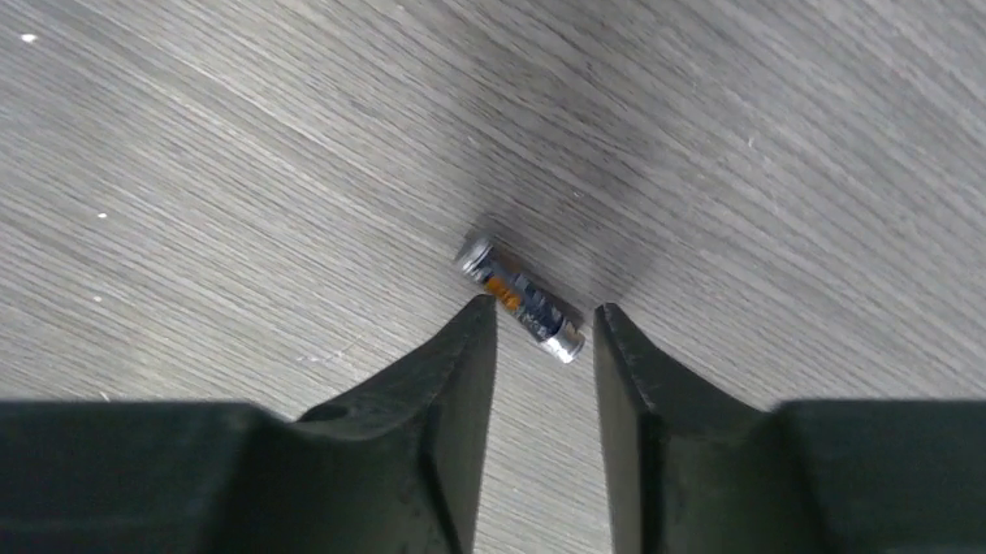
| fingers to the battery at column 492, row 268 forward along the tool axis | 0.7 cm |
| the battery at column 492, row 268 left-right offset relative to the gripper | left: 1.3 cm |
